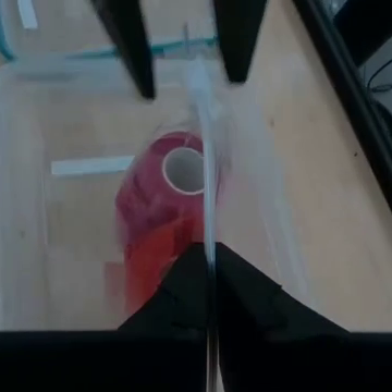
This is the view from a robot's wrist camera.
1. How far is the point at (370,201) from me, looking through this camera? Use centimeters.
35.1 cm.
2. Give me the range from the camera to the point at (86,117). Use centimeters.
29.4 cm.
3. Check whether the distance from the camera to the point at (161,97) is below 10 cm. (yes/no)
No.
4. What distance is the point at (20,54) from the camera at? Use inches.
11.5 in.
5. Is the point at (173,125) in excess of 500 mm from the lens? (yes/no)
No.
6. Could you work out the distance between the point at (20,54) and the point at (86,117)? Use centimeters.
7.8 cm.
